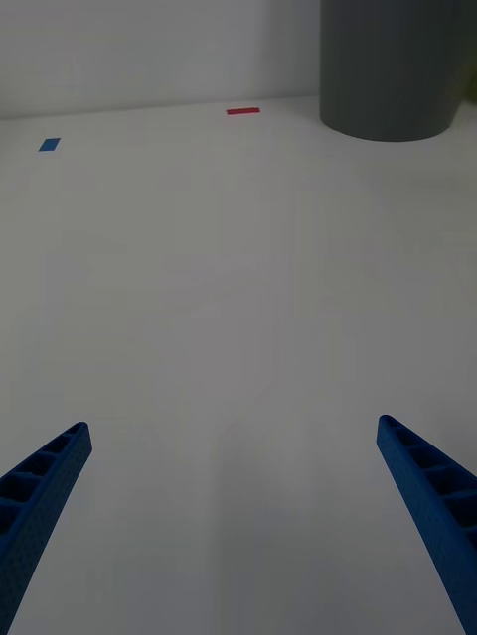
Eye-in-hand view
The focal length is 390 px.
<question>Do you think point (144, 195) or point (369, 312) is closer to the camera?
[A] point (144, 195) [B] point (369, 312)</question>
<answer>[B] point (369, 312)</answer>
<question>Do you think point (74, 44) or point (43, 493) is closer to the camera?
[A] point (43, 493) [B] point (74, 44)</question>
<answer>[A] point (43, 493)</answer>
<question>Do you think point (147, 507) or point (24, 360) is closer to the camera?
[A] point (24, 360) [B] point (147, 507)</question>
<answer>[B] point (147, 507)</answer>
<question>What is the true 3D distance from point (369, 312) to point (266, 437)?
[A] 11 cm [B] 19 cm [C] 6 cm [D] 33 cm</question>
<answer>[A] 11 cm</answer>
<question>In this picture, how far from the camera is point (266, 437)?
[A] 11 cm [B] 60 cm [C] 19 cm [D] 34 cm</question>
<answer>[C] 19 cm</answer>
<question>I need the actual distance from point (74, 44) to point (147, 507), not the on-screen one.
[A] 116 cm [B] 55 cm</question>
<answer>[B] 55 cm</answer>
